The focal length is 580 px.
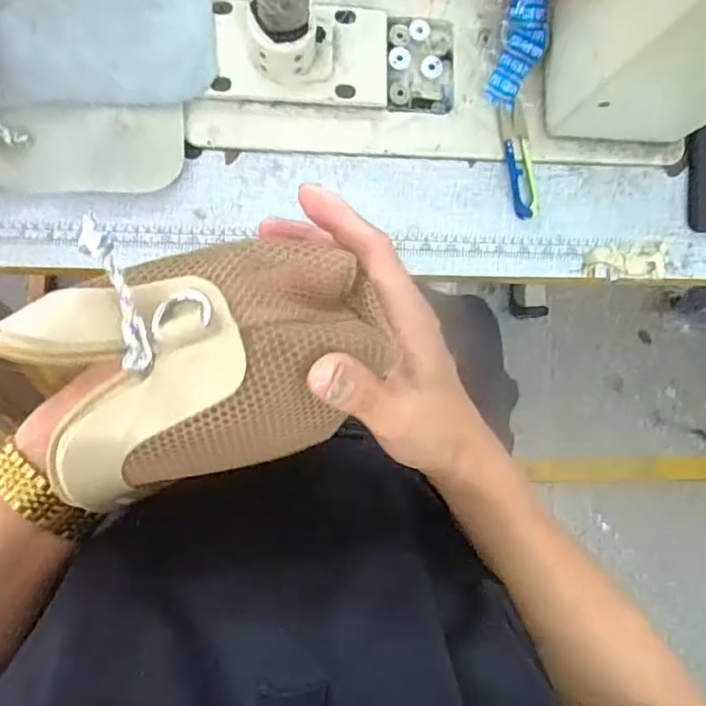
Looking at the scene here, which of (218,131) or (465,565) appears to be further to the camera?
(218,131)

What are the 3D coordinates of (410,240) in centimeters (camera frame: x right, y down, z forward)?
(5.7, -11.1, 57.3)

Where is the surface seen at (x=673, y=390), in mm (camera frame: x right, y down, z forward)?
(787, 92, 1416)

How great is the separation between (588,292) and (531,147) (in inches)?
33.27

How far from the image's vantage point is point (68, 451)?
0.787 ft

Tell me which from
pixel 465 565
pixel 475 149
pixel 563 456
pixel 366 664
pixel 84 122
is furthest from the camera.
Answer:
pixel 563 456

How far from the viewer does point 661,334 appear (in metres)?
1.384

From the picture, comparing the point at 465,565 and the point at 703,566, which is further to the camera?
the point at 703,566

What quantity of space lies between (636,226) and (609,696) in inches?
17.87

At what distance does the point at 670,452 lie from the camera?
142.3cm

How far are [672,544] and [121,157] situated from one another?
4.878ft

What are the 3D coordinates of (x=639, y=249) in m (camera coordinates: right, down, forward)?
(0.296, -0.107, 0.596)

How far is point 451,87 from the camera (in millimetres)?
569

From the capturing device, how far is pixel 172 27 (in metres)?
0.524

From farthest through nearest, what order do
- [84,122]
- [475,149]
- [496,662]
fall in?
[475,149], [84,122], [496,662]

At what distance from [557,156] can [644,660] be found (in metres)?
0.454

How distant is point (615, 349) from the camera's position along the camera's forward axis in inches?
54.69

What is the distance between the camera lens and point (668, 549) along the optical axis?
141.1cm

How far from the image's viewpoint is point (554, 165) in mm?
583

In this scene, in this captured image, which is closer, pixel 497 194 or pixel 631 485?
pixel 497 194

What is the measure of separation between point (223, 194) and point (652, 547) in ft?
4.462

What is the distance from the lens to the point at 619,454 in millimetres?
1400

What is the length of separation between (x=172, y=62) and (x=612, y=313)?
1.164 metres
